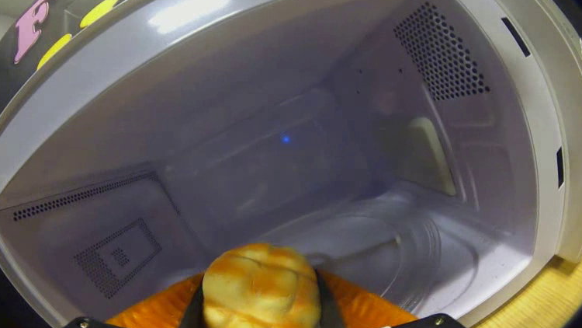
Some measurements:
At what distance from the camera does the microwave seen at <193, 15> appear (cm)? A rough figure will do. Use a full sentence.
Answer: From where the picture was taken, the microwave seen at <193, 15> is about 6 cm away.
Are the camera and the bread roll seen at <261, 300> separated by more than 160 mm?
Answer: No
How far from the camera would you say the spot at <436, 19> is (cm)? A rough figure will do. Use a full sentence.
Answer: The camera is separated from the spot at <436, 19> by 9 cm.
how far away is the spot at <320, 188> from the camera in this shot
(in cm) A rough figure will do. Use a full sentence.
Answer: From the lens, the spot at <320, 188> is about 32 cm away.
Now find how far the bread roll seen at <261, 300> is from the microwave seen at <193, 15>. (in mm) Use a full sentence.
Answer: The distance from the microwave seen at <193, 15> to the bread roll seen at <261, 300> is 128 mm.
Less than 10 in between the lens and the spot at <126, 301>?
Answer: Yes
